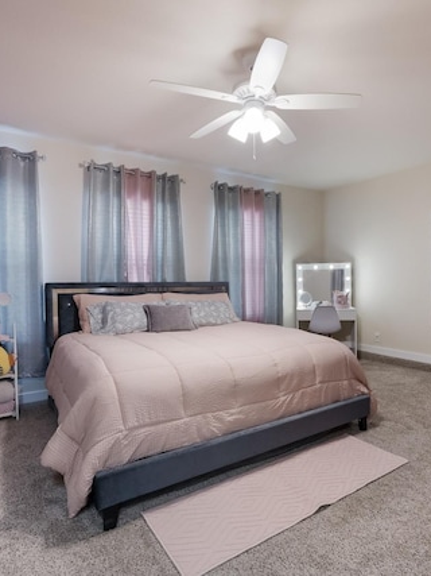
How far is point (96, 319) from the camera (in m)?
3.113
